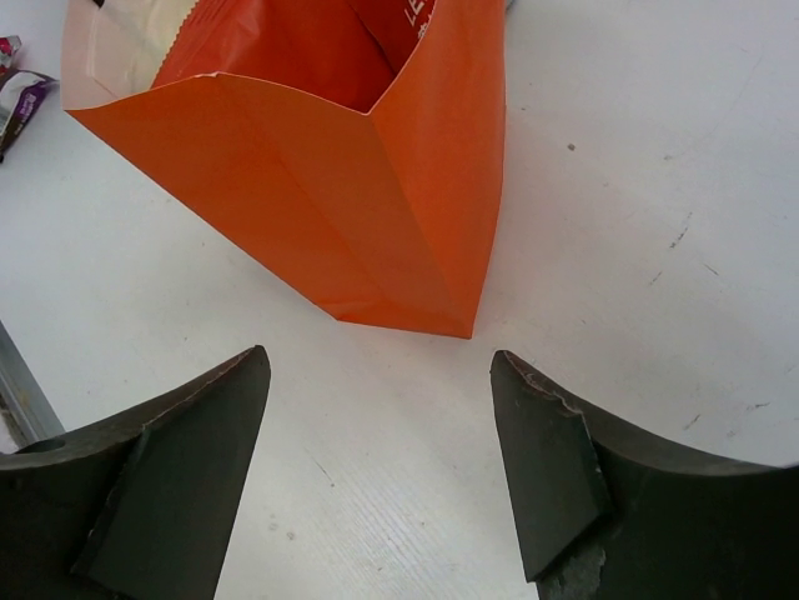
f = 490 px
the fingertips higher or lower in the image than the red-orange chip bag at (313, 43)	lower
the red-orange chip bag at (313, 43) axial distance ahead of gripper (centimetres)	12.9
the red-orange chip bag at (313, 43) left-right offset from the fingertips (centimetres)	left 3.0
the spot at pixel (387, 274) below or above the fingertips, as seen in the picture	above
